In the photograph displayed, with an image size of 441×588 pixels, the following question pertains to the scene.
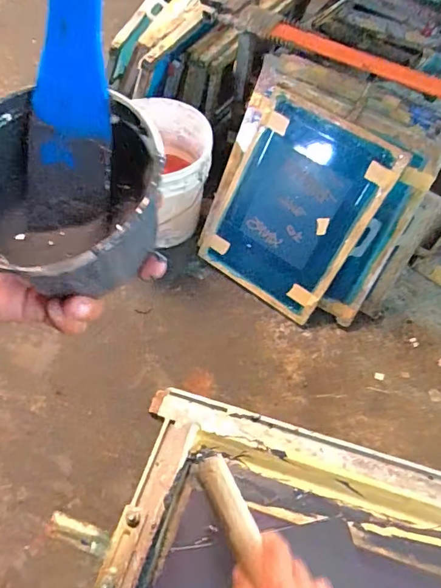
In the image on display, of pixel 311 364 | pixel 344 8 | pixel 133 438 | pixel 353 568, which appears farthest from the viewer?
pixel 344 8

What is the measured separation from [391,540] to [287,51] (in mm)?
1515

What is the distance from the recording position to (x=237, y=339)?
142.3cm

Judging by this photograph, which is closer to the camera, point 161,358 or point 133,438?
point 133,438

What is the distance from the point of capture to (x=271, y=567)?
0.34 metres

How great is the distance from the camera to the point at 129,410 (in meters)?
1.30

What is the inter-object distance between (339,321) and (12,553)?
42.21 inches

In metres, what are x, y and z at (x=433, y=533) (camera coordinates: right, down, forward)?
(0.231, 0.260, 0.504)

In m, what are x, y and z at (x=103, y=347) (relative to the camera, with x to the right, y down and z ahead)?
(-0.353, 0.162, 1.402)

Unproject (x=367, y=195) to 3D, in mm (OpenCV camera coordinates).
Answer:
(396, -266, 1252)

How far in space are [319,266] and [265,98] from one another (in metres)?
0.51

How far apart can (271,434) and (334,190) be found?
925 mm

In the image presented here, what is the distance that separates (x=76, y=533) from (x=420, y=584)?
35.8cm

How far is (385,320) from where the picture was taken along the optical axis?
1.49 meters

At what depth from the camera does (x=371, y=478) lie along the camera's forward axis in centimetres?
51.4

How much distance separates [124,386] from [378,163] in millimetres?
932

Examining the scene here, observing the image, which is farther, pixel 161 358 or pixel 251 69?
pixel 251 69

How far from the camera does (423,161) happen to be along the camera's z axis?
1209mm

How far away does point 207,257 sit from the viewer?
1.54m

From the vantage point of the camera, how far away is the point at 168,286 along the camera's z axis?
4.947ft

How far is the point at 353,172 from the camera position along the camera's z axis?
1.26 metres

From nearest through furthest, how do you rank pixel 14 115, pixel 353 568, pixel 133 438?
pixel 14 115 < pixel 353 568 < pixel 133 438
